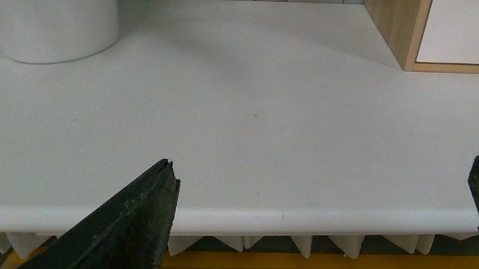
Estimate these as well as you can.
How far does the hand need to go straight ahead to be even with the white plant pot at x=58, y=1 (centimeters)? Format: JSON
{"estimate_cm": 32.5}
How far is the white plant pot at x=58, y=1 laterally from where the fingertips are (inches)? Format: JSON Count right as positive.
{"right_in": -10.5}
